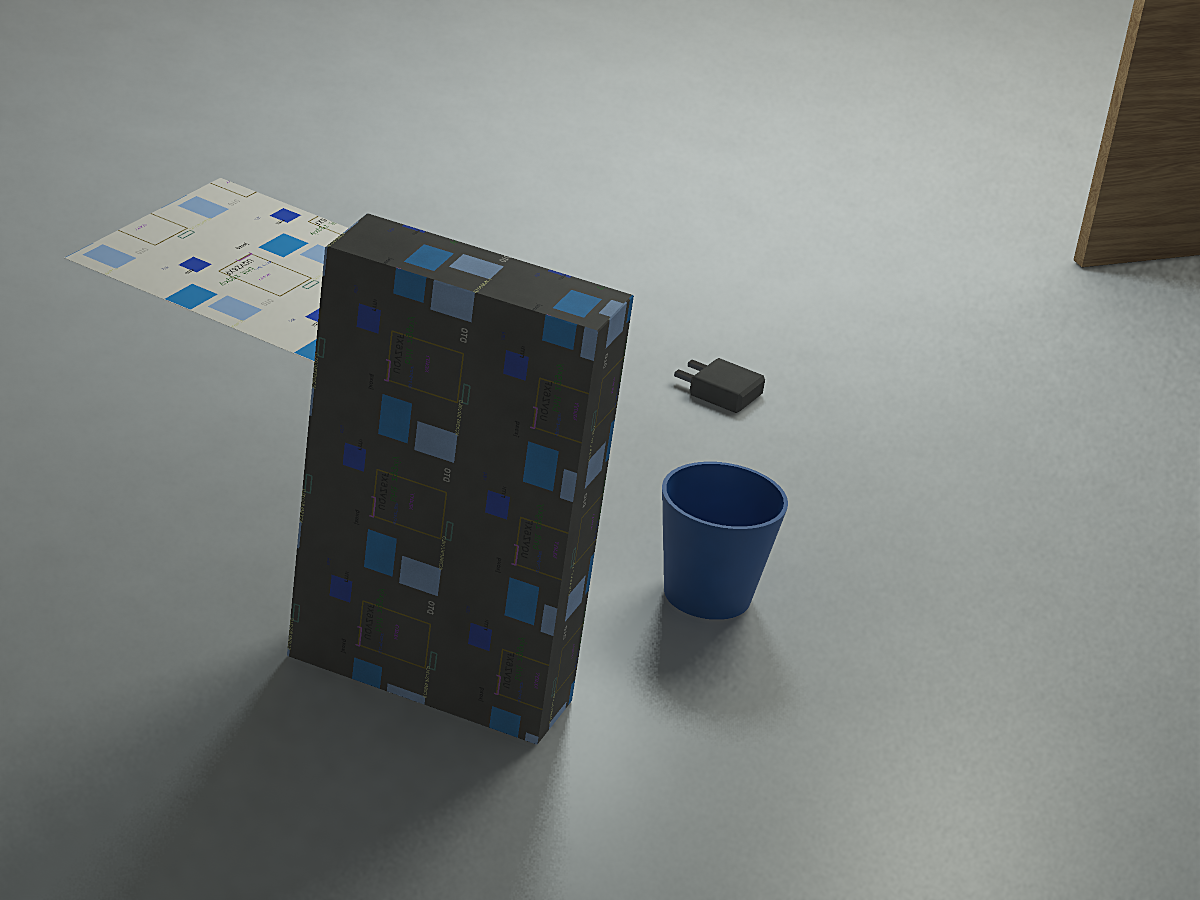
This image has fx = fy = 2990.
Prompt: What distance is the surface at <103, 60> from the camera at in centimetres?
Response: The camera is 275 cm from the surface at <103, 60>.

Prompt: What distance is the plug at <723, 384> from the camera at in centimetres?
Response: The camera is 233 cm from the plug at <723, 384>.

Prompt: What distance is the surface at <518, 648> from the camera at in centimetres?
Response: The camera is 189 cm from the surface at <518, 648>.

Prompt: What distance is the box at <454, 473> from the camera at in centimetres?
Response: The camera is 185 cm from the box at <454, 473>.

